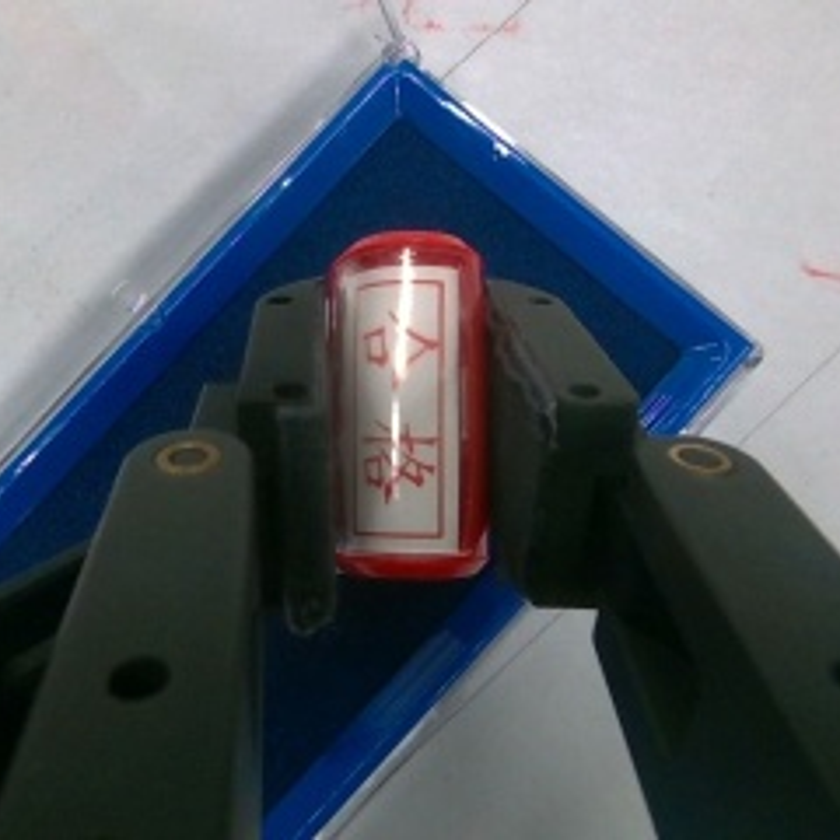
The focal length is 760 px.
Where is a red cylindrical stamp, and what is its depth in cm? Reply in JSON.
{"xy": [404, 288], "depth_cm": 10.5}
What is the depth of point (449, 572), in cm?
10.4
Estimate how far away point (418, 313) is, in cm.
10.4
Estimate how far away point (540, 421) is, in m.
0.085
